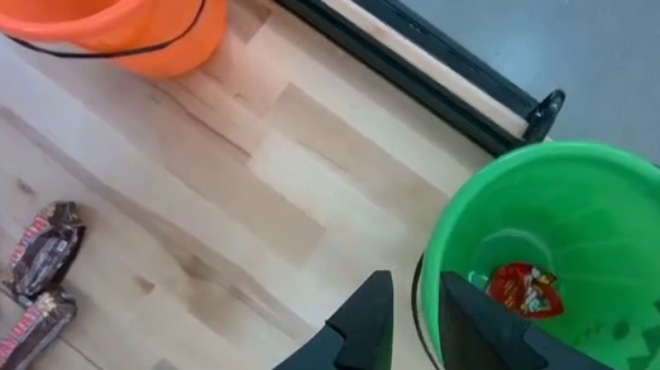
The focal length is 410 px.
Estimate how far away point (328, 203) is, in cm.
36.7
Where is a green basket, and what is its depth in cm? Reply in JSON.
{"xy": [573, 208], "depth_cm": 30.2}
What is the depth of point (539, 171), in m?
0.26
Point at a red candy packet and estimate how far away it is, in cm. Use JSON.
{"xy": [522, 284], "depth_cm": 32.1}
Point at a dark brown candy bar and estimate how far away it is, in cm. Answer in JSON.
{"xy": [12, 354], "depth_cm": 34.4}
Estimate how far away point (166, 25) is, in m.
0.29
